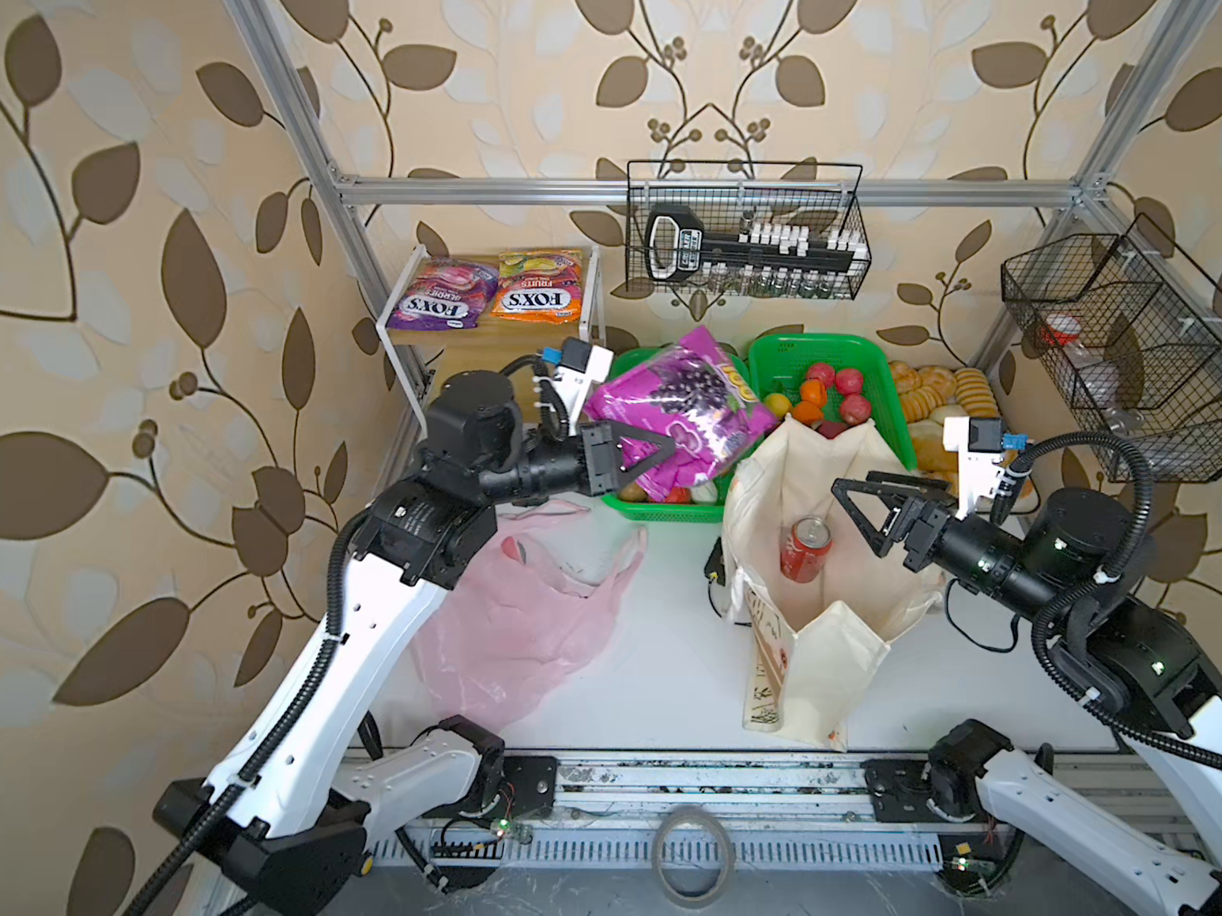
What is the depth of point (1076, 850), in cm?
54.5
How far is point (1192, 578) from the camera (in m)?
0.756
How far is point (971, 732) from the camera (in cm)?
67.7
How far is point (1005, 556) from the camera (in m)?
0.483
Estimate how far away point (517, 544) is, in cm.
95.6
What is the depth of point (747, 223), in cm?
81.2
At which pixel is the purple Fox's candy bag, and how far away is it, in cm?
(436, 295), 84.4 cm
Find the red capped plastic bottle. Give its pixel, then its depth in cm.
(1063, 329), 81.7 cm
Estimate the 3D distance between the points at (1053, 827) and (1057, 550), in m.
0.339
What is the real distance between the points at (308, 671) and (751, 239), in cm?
72.8
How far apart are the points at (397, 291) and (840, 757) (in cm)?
90.0
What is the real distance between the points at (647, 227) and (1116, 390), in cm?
69.2
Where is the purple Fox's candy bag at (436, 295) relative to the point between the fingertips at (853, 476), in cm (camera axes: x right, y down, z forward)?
-51.9, -24.5, 25.8
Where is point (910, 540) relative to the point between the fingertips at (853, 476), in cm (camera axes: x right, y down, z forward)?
4.1, 5.7, -4.1
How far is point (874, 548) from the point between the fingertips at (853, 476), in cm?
9.7
